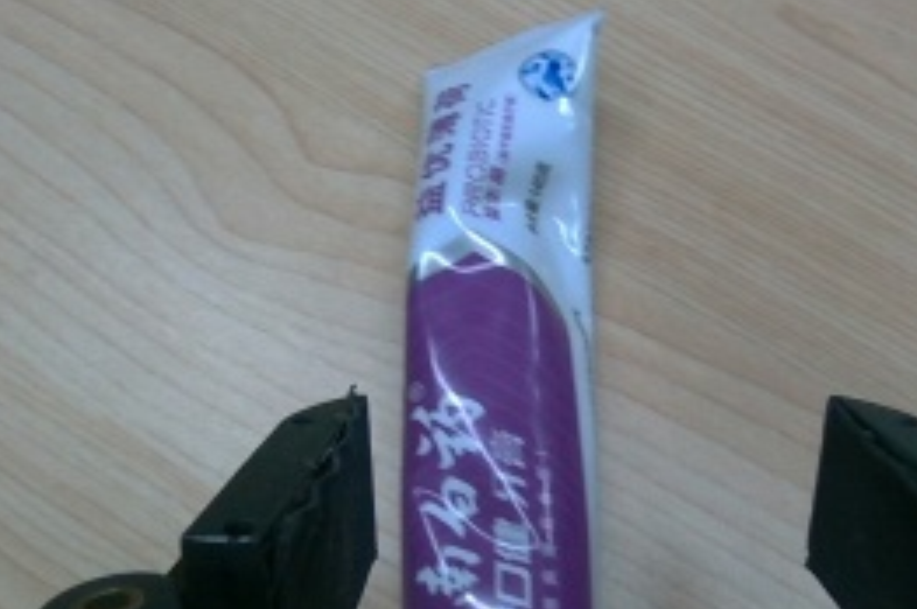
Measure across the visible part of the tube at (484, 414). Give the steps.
True size ≈ 3.5 cm
Endpoints: (403, 414), (592, 415)
Size in the image = √((592 − 403)² + (415 − 414)²) = 189 px
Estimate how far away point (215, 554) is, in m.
0.064
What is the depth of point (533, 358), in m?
0.137
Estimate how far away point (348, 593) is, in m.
0.087
